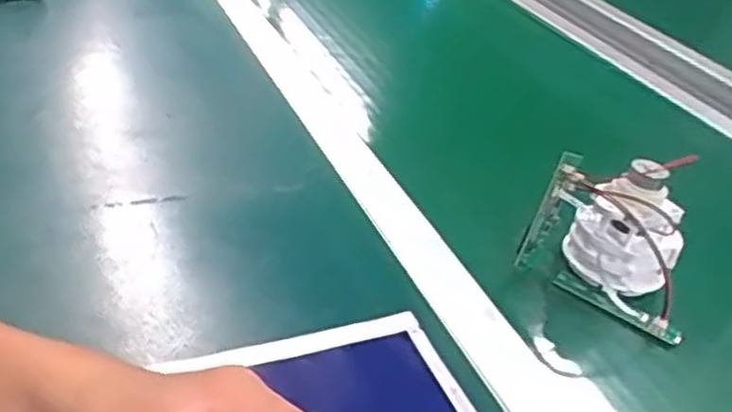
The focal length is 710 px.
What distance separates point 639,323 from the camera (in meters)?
0.437

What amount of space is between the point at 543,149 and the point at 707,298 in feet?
2.531

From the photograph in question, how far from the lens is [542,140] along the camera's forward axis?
48.91 inches

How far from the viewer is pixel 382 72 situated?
6.424ft

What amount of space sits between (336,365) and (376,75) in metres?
1.661

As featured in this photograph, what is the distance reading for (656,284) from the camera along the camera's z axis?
46.1 centimetres

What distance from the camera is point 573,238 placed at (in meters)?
0.470

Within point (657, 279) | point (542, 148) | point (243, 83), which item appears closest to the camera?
point (657, 279)

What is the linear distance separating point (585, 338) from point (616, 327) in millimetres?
31

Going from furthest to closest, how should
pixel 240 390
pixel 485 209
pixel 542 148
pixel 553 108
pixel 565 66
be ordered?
pixel 485 209 → pixel 542 148 → pixel 553 108 → pixel 565 66 → pixel 240 390

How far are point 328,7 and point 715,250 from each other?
6.901ft

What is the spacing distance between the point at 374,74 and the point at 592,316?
1629 mm

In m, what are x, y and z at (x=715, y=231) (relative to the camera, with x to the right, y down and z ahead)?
(0.236, 0.018, 0.482)

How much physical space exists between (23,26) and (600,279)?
2.105 ft

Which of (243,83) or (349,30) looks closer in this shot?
(243,83)

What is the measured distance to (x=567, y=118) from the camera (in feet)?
3.602

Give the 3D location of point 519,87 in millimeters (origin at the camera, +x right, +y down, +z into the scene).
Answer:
(262, -203, 1218)

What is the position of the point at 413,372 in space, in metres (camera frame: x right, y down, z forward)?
(0.025, 0.088, 0.378)

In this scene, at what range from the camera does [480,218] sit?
1.717m

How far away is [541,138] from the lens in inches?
49.08

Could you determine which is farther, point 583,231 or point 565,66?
point 565,66

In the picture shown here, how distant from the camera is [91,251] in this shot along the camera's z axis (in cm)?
77.6

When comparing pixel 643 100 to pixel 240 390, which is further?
pixel 643 100
